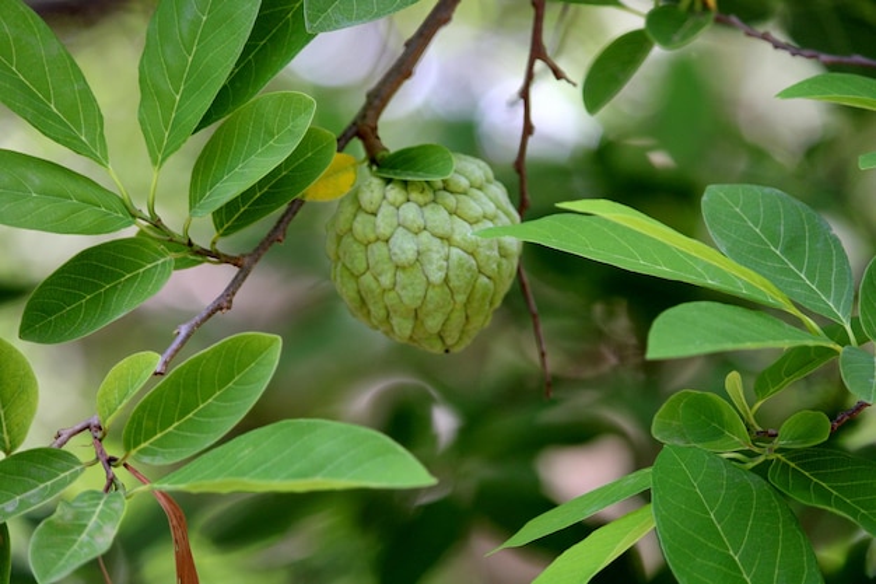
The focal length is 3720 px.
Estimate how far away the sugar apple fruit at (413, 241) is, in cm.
142.5
